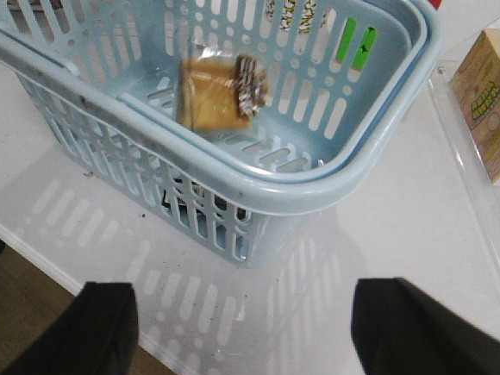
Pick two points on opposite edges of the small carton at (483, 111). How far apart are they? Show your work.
Actual size ≈ 14.5 cm
Edge pixels: (483, 31), (483, 162)
Size in pixels = 162 - 31 = 131 px
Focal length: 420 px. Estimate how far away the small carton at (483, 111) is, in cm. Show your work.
Distance = focal length × actual size / size in pixels = 420 × 14.5 / 131 = 46.5 cm
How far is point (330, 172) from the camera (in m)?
0.228
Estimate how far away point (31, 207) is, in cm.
41.1
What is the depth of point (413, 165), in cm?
47.4
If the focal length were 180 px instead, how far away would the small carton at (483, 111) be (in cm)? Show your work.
Distance = focal length × actual size / size in pixels = 180 × 14.5 / 131 = 19.9 cm
